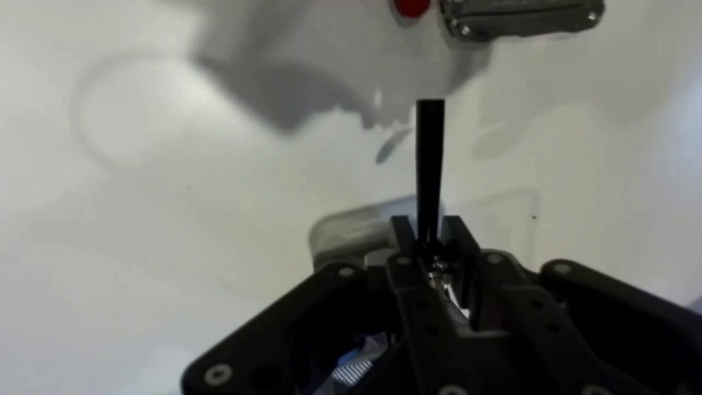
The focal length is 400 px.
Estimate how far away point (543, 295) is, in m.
0.100
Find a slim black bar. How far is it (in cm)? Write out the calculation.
Pixel: (429, 164)
Edges: (428, 243), (430, 99)
Size in the image = sqrt((430 - 428)**2 + (243 - 99)**2) = 144 px
Physical size ~ 5.6 cm
Depth = focal length * physical size / size in the image = 400 * 5.6 / 144 = 15.6 cm
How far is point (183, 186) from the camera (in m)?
0.255
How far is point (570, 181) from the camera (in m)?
0.324
